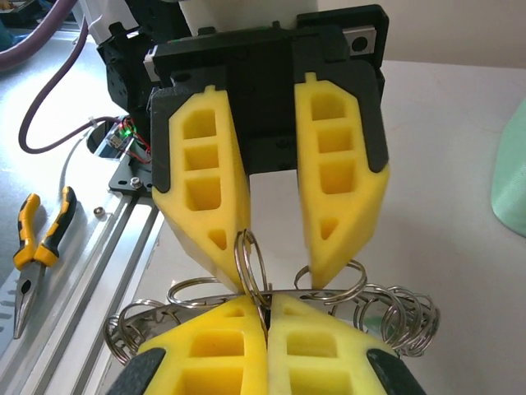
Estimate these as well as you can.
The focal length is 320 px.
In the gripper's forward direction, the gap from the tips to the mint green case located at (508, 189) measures 231 millimetres.
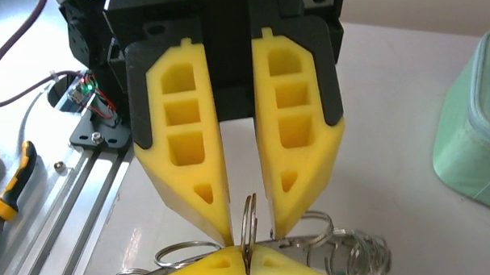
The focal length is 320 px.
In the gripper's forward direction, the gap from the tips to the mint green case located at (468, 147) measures 221 millimetres.
